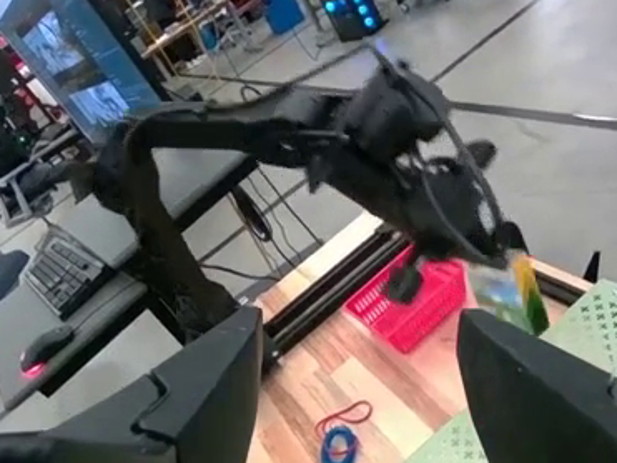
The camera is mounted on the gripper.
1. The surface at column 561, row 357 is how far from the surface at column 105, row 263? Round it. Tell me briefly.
About 1.25 meters apart.
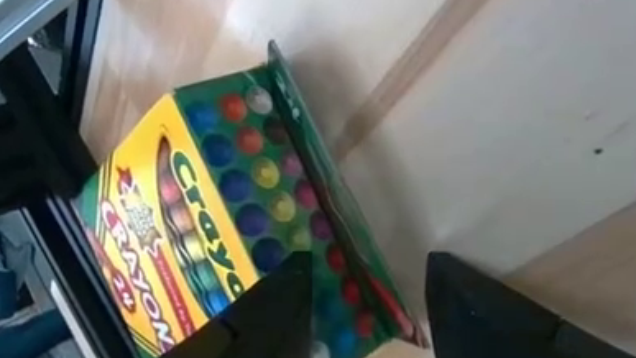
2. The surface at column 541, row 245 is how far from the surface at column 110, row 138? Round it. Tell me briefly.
About 0.17 meters apart.
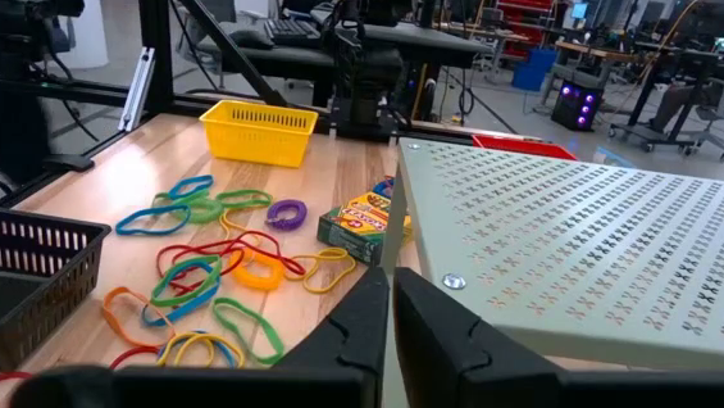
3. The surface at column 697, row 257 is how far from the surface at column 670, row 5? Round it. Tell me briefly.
About 5.27 meters apart.
